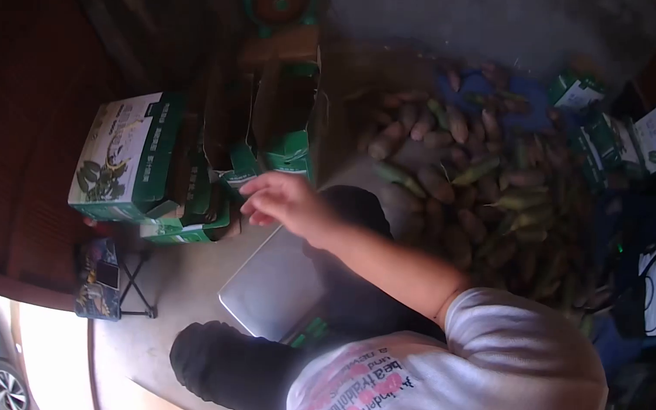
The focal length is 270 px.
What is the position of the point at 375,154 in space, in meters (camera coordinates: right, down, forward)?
(0.169, -0.178, 0.930)

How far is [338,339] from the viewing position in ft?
2.320

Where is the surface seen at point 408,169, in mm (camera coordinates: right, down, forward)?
(286, -126, 913)

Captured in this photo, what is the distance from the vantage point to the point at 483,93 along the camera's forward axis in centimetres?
107.2

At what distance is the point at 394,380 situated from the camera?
21.0 centimetres

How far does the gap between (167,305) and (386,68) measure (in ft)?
4.505

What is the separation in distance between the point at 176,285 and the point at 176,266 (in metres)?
0.070

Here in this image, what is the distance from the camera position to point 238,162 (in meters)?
0.684

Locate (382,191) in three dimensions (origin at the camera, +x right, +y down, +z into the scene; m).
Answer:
(0.177, -0.043, 0.856)

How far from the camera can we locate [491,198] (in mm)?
808

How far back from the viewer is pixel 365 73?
1.118 meters

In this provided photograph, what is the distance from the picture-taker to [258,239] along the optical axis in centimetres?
89.8

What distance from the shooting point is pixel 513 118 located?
40.43 inches

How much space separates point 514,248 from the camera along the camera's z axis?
2.255 ft

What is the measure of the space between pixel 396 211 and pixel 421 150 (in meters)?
0.285

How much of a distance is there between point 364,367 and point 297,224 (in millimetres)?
180
